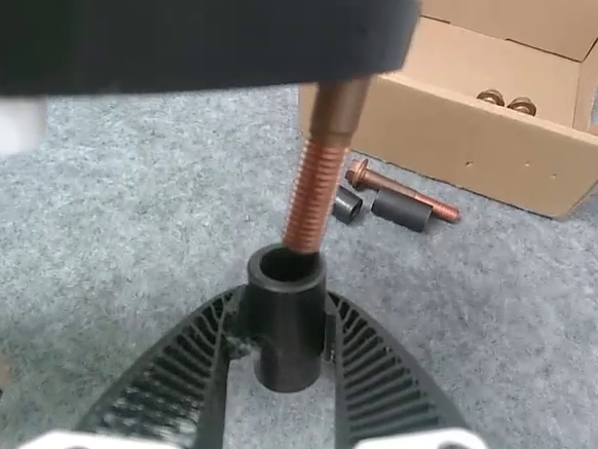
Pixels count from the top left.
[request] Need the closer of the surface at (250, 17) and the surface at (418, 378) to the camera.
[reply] The surface at (250, 17), I think.
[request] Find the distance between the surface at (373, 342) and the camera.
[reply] The surface at (373, 342) sits about 10.1 centimeters away.
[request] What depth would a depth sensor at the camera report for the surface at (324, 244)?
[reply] The camera is 28.1 centimeters from the surface at (324, 244).
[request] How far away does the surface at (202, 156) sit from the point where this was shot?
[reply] Looks like 31.5 centimeters.
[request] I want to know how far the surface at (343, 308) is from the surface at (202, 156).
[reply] My estimate is 22.6 centimeters.
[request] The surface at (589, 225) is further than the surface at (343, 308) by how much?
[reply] I'd say 18.2 centimeters.
